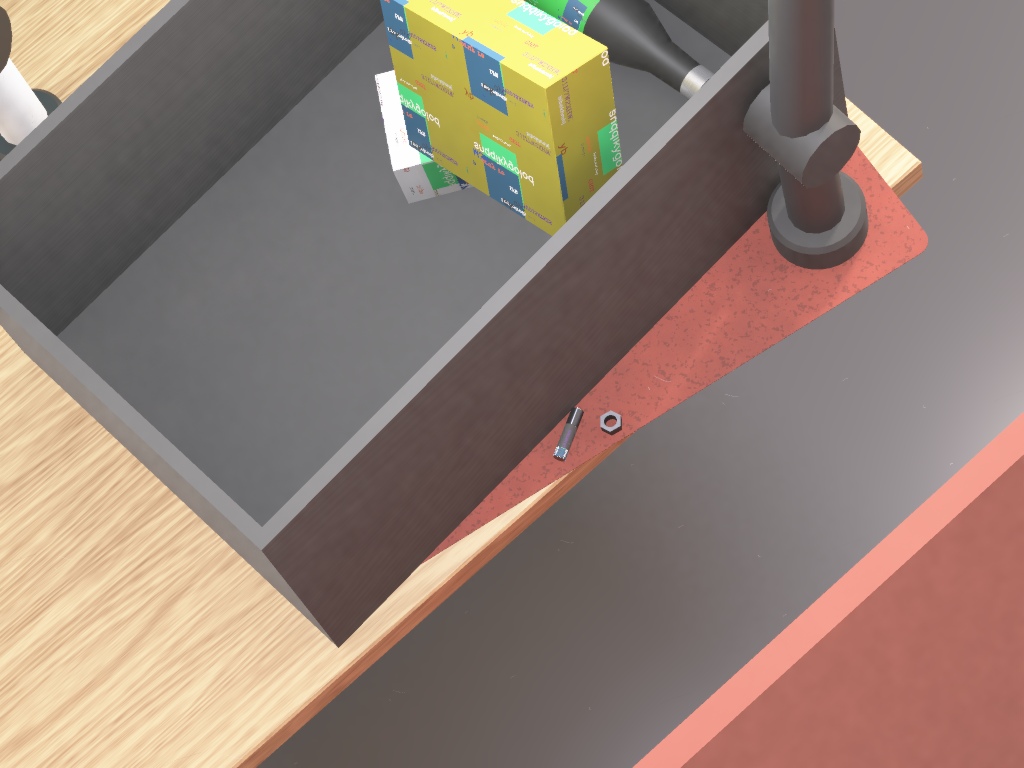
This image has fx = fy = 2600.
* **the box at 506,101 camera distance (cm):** 196
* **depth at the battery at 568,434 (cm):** 207
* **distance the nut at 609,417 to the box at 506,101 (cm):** 28
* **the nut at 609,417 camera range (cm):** 208
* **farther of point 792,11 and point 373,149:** point 373,149
